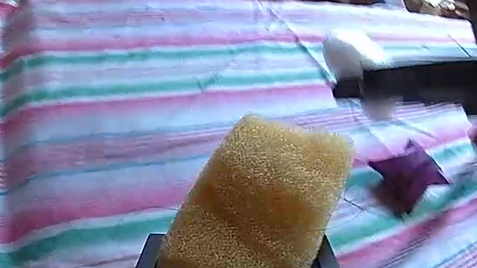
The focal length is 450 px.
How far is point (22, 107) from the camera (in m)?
0.320
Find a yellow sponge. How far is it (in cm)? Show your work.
Position in the image: (257, 238)
Opposite edges: (178, 210), (311, 267)
Span in the image = sqrt((311 - 178)**2 + (267 - 210)**2) = 145 px
True span ~ 3.6 cm
Distance from the camera = focal length * true span / span in the image = 450 * 3.6 / 145 = 11.2 cm
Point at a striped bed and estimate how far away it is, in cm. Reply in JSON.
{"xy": [174, 72], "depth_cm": 40.1}
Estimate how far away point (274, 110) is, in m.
0.398
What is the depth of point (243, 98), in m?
0.398
